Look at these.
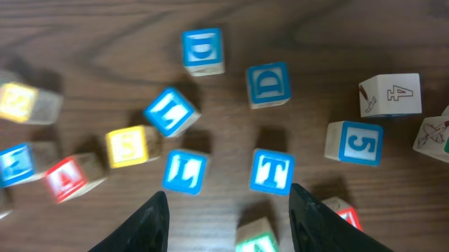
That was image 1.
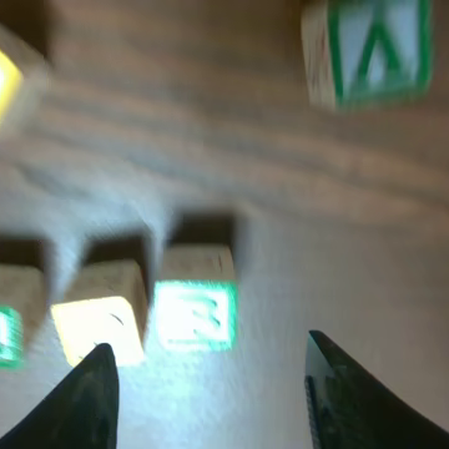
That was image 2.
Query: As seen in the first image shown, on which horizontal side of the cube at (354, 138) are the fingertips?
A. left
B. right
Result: A
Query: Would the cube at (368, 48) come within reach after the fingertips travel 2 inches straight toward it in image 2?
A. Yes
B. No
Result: B
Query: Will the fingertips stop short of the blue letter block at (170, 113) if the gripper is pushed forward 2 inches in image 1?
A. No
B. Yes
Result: B
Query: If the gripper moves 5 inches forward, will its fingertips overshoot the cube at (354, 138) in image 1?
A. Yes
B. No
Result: A
